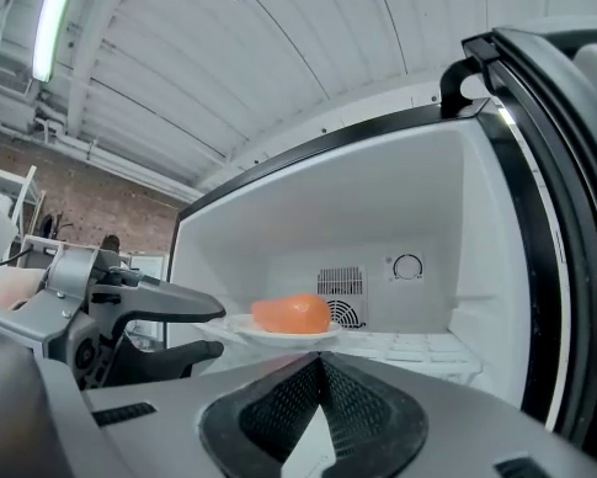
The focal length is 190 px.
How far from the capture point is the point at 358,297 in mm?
285

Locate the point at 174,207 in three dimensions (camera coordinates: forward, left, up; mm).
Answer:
(2605, 1884, 505)

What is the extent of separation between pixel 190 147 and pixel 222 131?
21.98 inches

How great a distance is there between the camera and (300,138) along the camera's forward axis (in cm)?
202.6

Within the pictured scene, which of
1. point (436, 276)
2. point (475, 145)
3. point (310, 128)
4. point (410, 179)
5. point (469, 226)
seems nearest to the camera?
point (475, 145)

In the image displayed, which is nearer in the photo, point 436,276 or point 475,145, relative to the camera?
point 475,145

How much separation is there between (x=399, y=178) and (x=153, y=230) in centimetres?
301.8

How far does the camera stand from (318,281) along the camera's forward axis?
338 millimetres

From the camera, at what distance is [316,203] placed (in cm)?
19.4

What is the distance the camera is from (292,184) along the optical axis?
0.168 meters

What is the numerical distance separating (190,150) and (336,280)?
2.730 metres

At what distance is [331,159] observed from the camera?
0.136 m

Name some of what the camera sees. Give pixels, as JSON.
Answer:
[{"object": "plate", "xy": [280, 339]}, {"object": "white shelf", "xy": [416, 345]}]

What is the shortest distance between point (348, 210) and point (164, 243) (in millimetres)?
2963

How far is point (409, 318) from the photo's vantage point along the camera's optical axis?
23.1 centimetres

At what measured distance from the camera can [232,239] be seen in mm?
311

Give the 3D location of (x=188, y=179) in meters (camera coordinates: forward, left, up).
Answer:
(2.805, 1.771, 0.985)

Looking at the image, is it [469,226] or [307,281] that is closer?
[469,226]
